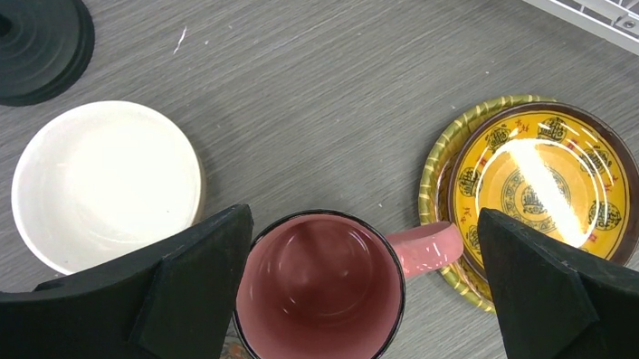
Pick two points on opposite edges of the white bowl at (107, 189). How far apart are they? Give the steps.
Actual size ≈ 11.4 cm
Opposite edges: (13, 215), (190, 145)
Size in pixels = √((190 − 13)² + (215 − 145)²) = 190 px
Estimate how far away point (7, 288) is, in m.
0.290
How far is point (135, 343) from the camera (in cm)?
7.6
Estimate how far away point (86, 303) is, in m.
0.063
